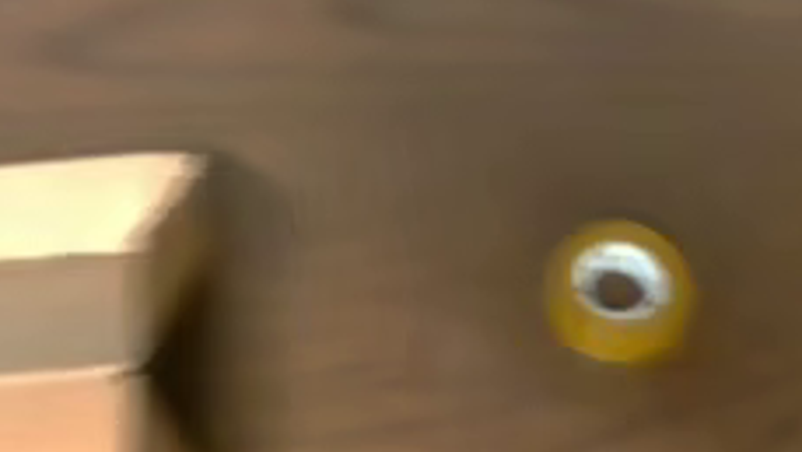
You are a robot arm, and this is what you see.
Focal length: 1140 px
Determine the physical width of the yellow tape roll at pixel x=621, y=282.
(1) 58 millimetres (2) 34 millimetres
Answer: (1)
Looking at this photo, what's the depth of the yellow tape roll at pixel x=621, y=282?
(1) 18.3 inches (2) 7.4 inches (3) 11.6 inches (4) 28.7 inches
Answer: (1)
